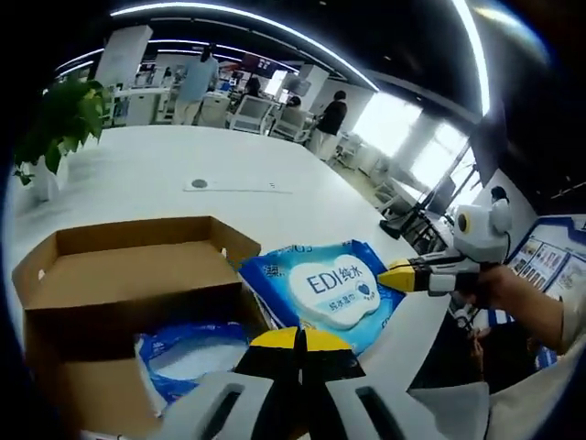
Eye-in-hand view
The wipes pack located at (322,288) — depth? about 16.4 cm
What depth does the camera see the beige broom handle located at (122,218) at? beige broom handle not visible
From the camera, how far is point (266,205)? about 45.8 cm
